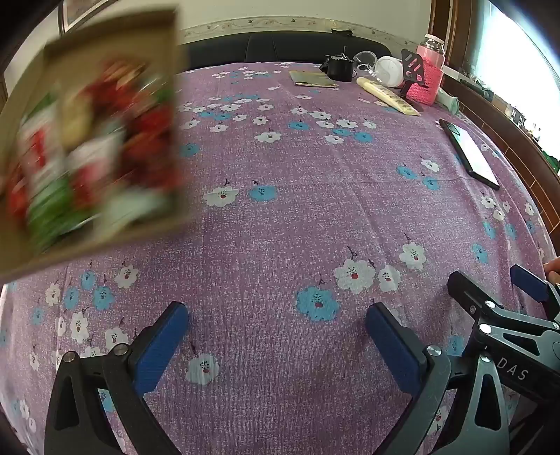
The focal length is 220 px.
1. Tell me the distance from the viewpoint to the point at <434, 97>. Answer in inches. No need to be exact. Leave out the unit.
12
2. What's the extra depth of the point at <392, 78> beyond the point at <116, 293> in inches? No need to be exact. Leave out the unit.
9
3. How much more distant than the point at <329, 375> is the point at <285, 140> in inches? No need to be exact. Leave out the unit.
4
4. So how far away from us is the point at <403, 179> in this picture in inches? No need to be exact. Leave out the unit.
7
